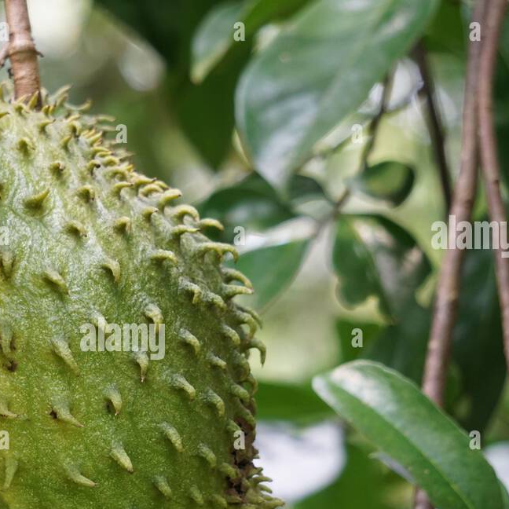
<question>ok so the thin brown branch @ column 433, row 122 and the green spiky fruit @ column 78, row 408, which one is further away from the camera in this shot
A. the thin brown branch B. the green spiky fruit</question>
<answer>A.</answer>
